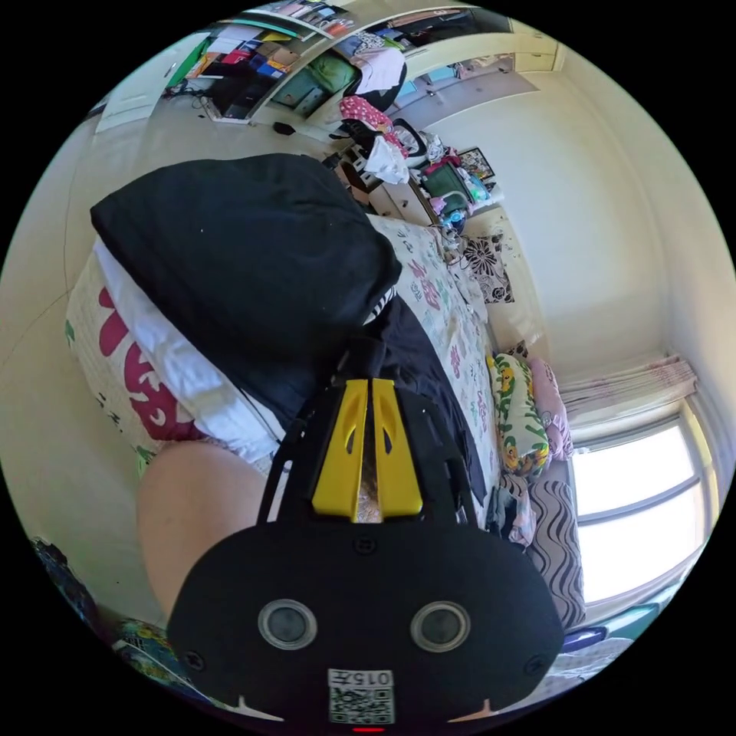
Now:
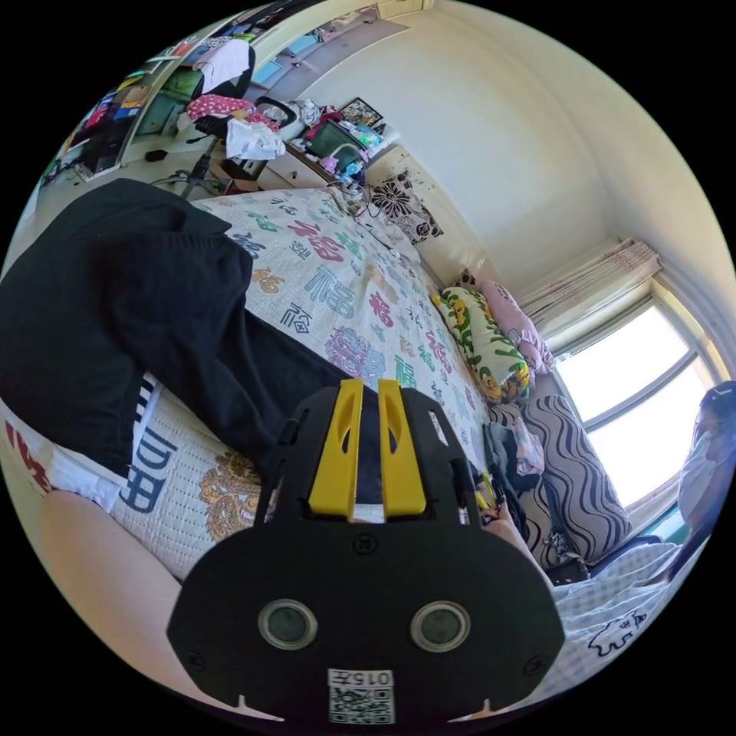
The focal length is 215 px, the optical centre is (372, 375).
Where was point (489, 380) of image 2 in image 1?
[511, 450]
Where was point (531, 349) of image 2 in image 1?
[557, 434]
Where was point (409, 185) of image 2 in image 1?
[499, 249]
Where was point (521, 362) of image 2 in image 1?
[545, 443]
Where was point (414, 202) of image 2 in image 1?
[498, 266]
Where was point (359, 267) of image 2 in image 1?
[446, 318]
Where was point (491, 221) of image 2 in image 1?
[559, 303]
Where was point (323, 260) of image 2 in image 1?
[428, 305]
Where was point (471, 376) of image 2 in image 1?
[496, 440]
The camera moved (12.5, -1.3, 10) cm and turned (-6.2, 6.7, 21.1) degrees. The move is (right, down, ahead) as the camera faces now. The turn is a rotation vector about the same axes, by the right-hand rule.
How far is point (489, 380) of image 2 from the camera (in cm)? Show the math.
In image 1: (511, 450)
Lens distortion: too large to triangulate
Depth ≈ 110.7 cm
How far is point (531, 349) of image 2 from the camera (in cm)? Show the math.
In image 1: (557, 434)
Lens distortion: too large to triangulate
Depth ≈ 108.6 cm
